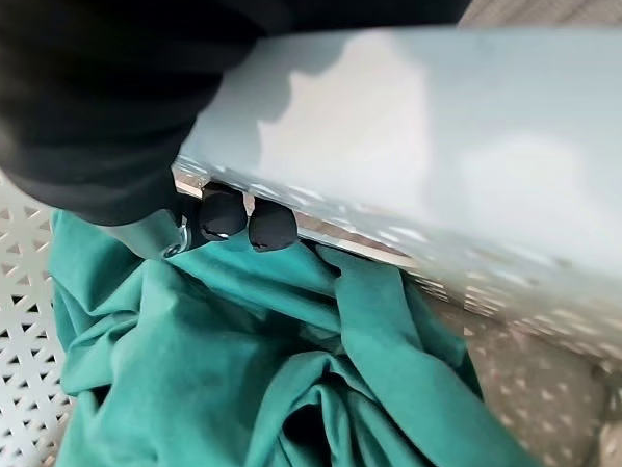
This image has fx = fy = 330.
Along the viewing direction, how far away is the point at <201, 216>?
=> 9.9 centimeters
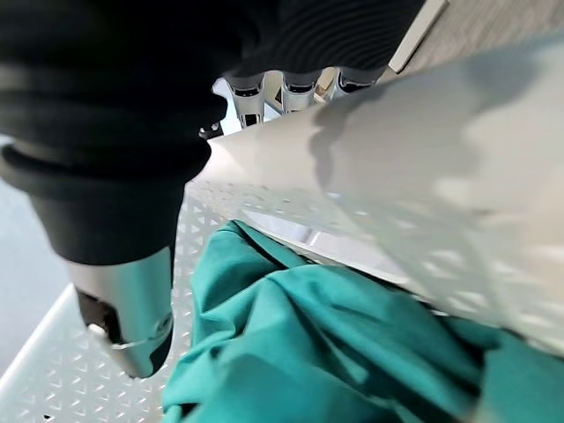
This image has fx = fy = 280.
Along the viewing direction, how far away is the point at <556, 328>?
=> 5.9 centimeters
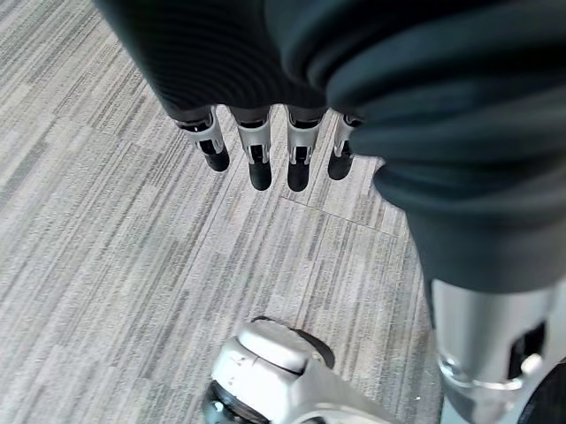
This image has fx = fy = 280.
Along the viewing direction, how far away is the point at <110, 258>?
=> 55.6 centimeters
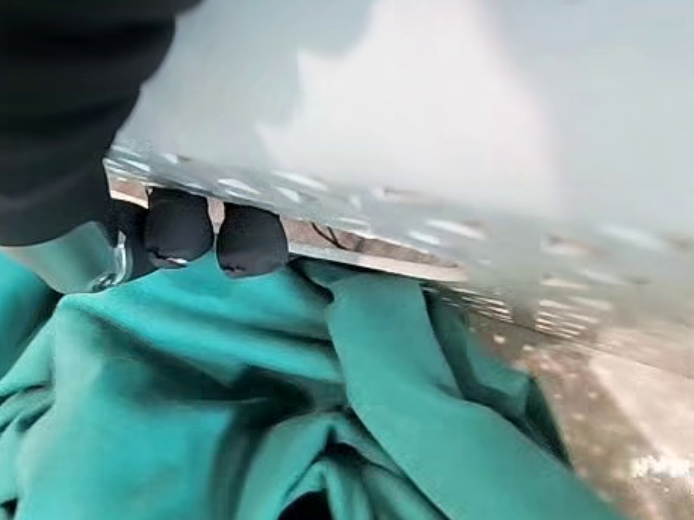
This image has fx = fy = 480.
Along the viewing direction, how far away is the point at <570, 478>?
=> 11.0 centimeters
